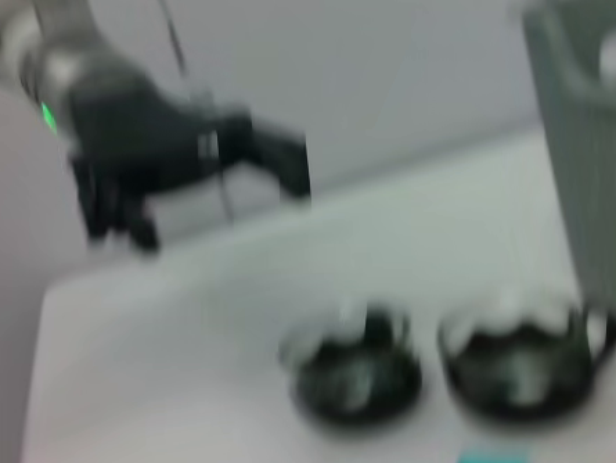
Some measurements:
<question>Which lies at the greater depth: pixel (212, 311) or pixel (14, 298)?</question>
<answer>pixel (14, 298)</answer>
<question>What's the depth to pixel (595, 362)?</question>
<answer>443 mm</answer>
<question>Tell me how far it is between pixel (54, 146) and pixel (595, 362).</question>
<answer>593 mm</answer>
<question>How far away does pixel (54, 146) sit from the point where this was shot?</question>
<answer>848 mm</answer>
